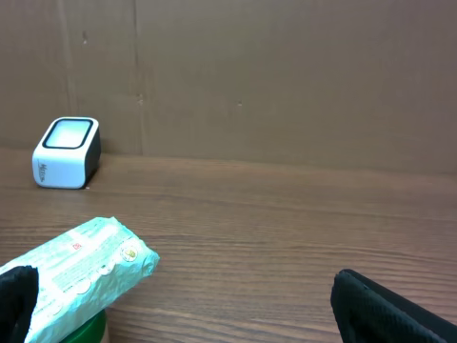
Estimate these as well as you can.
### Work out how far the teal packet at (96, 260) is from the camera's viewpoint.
roughly 206 millimetres

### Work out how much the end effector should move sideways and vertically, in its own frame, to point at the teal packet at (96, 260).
60 millimetres to the left; 69 millimetres down

